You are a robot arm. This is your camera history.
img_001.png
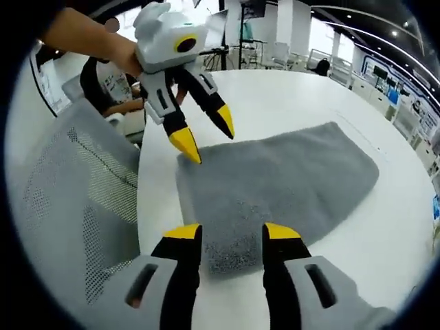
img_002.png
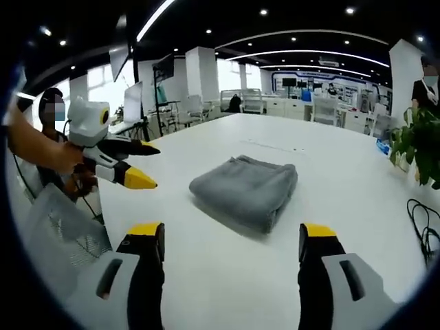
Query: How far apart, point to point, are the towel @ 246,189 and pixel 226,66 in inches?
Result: 252.4
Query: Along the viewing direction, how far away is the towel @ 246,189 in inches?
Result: 10.5
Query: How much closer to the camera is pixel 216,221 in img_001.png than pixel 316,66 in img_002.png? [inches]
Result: 177.9
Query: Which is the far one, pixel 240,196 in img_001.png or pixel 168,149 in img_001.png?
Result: pixel 168,149 in img_001.png
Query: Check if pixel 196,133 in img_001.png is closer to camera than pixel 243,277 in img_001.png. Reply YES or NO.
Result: NO
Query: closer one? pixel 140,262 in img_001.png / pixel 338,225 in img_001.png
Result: pixel 140,262 in img_001.png
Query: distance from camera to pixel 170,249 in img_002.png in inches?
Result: 7.6
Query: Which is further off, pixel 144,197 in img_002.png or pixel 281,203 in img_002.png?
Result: pixel 144,197 in img_002.png
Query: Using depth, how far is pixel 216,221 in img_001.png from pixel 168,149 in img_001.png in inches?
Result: 6.2
